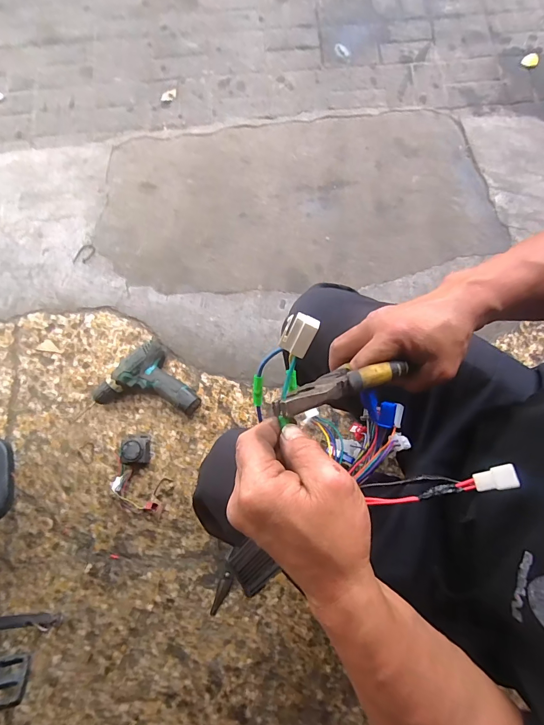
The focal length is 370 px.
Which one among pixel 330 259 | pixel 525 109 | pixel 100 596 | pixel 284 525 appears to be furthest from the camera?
pixel 525 109

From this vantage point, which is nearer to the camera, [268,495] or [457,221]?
[268,495]

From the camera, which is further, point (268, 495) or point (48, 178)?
point (48, 178)

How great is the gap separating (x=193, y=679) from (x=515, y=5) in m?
2.153

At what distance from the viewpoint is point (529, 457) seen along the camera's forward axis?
262 mm

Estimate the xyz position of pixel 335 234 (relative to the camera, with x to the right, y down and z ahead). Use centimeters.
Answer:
(17.6, -32.7, 100.2)

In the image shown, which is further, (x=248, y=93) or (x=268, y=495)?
(x=248, y=93)

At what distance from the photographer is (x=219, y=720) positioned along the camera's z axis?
65.6 cm

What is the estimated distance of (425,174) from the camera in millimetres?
1069

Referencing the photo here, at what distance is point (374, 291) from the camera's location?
92.1 cm

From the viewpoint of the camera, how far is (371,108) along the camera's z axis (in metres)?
1.247

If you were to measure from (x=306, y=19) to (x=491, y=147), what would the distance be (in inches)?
31.77

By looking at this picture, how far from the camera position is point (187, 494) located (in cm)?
80.3

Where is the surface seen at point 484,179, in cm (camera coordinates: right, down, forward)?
(59.4, -49.6, 102.9)

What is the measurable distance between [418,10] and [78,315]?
1497mm

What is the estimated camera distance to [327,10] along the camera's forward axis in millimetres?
1378

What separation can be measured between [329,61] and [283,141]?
366mm

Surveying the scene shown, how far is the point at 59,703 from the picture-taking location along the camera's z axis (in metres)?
0.696

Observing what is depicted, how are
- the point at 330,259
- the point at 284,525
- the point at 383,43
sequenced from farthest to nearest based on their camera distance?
the point at 383,43, the point at 330,259, the point at 284,525

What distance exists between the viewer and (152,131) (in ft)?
4.241

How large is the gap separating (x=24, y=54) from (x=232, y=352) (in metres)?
1.302

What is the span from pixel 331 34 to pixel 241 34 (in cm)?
30.7

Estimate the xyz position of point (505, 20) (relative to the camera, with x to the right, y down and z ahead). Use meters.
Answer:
(0.789, -1.128, 1.296)
